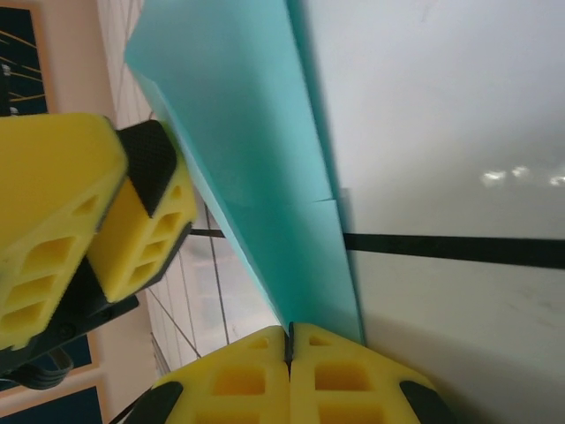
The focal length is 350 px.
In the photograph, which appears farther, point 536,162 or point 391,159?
point 391,159

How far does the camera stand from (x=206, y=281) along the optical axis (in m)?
0.21

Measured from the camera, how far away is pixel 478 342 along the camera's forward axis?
57 millimetres

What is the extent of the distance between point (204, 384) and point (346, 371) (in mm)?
28

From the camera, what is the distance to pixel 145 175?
10.2 centimetres

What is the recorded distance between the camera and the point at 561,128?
42 mm

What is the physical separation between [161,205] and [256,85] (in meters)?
0.04

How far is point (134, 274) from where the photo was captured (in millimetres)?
126

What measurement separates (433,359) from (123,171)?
0.251 ft

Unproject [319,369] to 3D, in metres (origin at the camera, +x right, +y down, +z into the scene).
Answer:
(0.007, 0.031, 0.069)

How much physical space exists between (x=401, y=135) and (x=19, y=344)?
0.11 metres

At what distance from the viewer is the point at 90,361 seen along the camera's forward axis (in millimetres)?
641

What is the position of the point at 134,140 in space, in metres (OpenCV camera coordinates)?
(-0.043, -0.022, 0.102)

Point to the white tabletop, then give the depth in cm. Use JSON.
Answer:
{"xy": [441, 132], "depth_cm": 5.7}

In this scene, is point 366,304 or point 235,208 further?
point 235,208

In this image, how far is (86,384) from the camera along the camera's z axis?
63.8 centimetres

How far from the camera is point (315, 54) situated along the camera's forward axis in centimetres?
8.3
